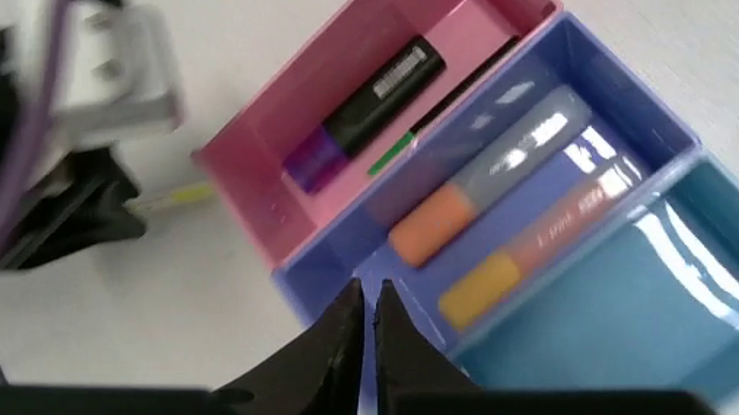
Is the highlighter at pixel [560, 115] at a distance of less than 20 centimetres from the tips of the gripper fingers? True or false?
True
